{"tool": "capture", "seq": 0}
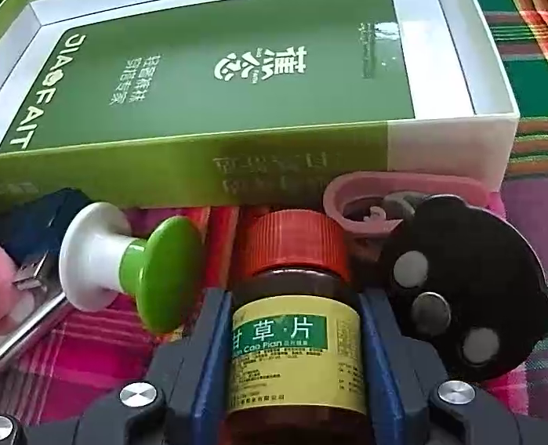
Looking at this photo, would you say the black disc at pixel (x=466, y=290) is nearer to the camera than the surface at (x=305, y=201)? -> yes
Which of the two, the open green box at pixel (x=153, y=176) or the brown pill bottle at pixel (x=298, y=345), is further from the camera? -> the open green box
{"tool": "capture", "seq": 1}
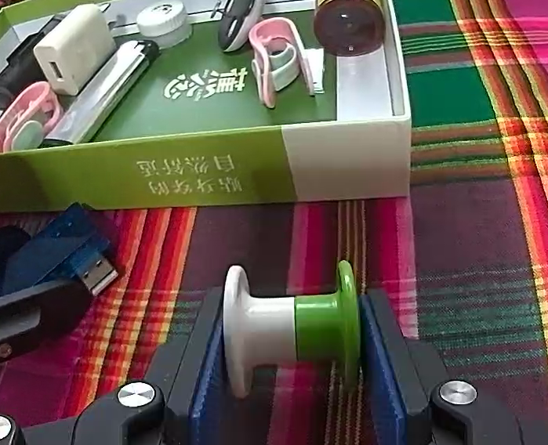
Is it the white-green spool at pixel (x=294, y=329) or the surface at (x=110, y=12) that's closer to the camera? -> the white-green spool at pixel (x=294, y=329)
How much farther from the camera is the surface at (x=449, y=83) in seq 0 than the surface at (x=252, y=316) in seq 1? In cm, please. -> 6.3 centimetres
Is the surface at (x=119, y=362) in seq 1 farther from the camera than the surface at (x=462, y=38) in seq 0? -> no
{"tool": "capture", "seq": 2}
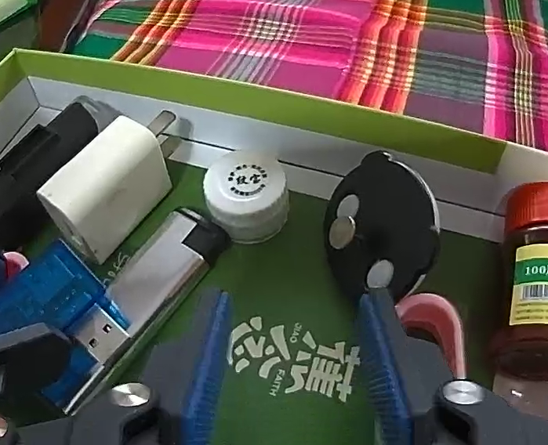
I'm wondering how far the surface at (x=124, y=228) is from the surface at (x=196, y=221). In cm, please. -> 2.5 centimetres
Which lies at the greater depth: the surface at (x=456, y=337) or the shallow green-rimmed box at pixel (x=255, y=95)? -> the shallow green-rimmed box at pixel (x=255, y=95)
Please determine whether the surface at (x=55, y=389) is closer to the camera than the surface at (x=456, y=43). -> yes
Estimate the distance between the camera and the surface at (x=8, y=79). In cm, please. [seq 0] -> 23.6 centimetres
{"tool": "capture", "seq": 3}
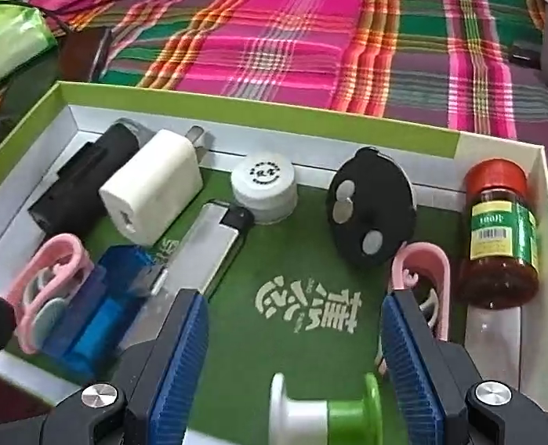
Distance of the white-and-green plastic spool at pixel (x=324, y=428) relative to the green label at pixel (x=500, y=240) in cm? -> 8.7 centimetres
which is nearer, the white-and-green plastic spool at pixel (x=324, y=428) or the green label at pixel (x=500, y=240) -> the white-and-green plastic spool
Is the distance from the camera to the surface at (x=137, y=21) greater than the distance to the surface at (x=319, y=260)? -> yes
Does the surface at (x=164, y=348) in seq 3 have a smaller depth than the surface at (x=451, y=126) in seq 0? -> yes
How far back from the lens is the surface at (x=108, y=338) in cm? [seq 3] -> 16.3 centimetres
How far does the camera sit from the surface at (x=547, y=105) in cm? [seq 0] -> 15.9 centimetres
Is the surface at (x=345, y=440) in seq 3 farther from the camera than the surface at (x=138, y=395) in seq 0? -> yes
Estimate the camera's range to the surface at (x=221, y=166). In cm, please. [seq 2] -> 15.7 centimetres
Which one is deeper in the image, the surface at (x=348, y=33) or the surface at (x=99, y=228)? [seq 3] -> the surface at (x=348, y=33)
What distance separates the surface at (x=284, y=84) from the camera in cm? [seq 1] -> 19.6 centimetres
